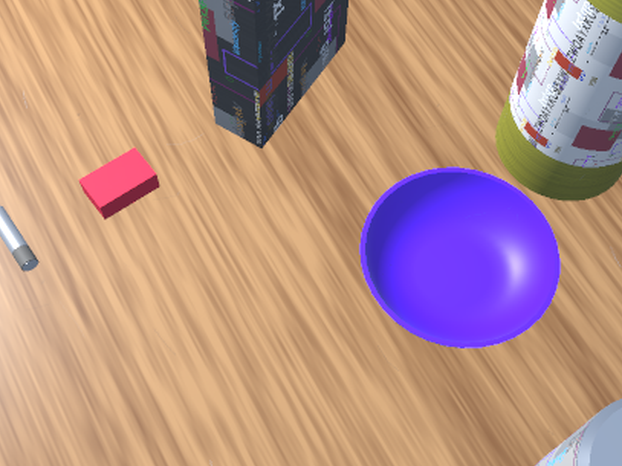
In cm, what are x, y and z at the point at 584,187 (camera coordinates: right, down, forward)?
(17.0, -2.9, 51.5)

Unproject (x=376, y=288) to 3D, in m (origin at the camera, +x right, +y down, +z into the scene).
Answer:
(0.038, 0.031, 0.473)

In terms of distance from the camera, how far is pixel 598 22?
403 millimetres

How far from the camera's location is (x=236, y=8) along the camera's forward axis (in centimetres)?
43.9

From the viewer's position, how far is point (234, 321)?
48.5 cm

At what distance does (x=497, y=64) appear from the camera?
22.82 inches

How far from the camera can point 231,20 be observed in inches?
17.69

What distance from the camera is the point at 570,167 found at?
0.497m

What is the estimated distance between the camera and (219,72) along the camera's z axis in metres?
0.497

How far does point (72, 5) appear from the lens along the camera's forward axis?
593 mm

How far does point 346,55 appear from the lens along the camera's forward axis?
0.579 metres
